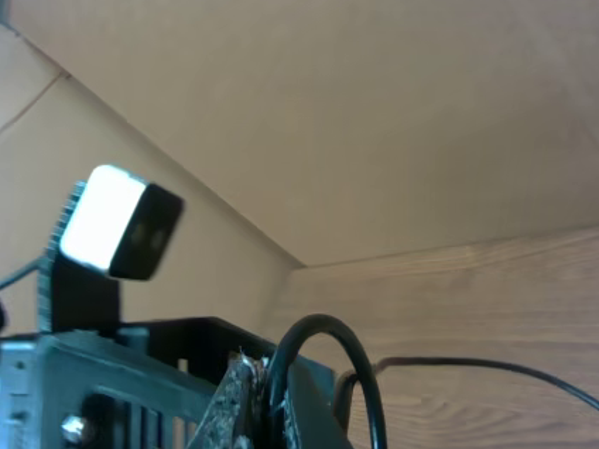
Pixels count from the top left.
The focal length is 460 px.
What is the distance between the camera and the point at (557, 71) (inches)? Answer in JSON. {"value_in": 18.0}
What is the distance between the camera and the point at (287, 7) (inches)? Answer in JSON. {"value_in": 20.5}
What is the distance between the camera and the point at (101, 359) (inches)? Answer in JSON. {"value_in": 5.2}
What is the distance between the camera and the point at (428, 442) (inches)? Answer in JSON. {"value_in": 23.5}
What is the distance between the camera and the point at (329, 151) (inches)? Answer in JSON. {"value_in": 27.6}
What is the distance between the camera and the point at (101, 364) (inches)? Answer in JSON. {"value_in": 5.1}
